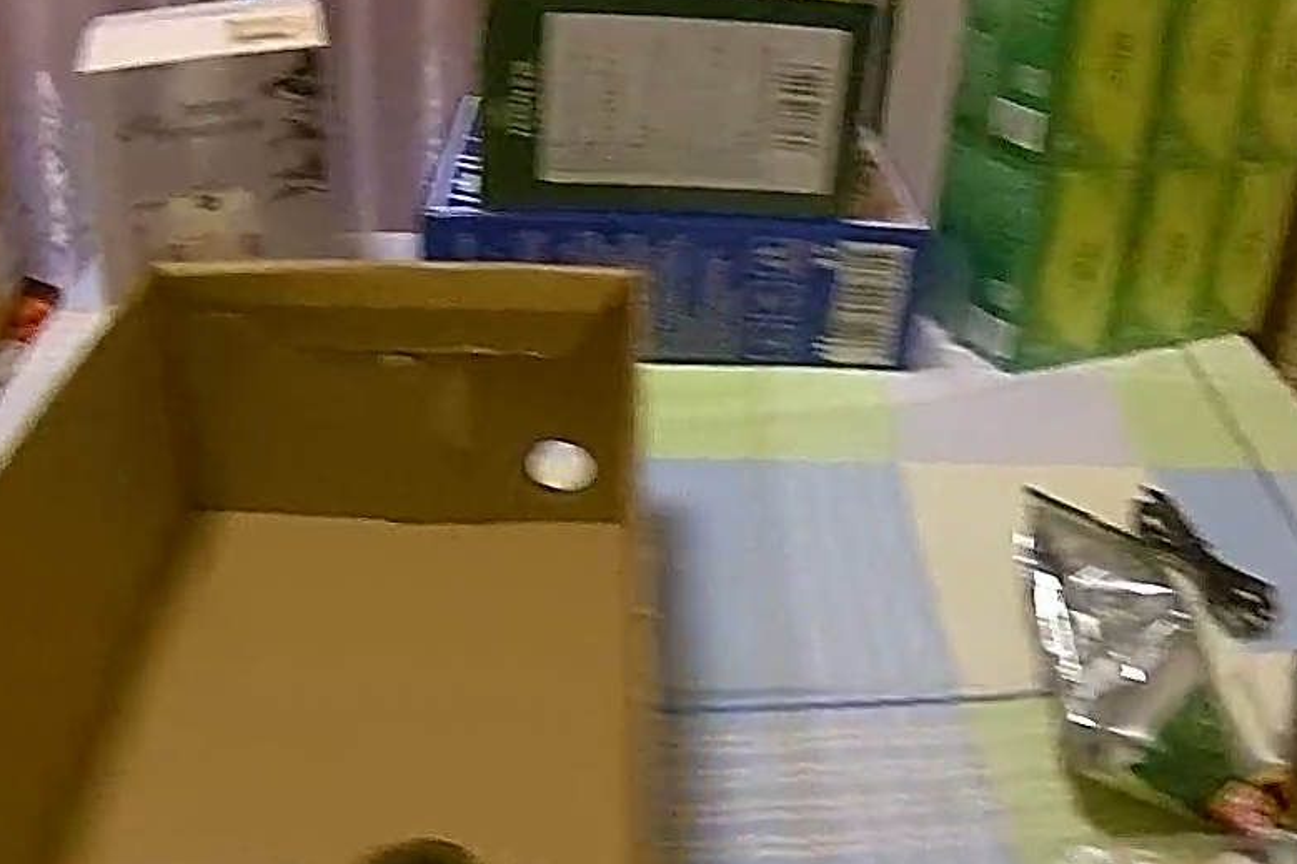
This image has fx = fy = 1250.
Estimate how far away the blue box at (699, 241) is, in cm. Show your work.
Actual size: about 27.8 cm
Opposite edges: (425, 217), (929, 262)
Size in pixels = sqrt((929 - 425)^2 + (262 - 217)^2) = 506 px
Distance = focal length * actual size / size in pixels = 1250 * 27.8 / 506 = 68.7 cm
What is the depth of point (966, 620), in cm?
54.9
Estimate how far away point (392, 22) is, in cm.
147.4
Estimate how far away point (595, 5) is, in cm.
56.5
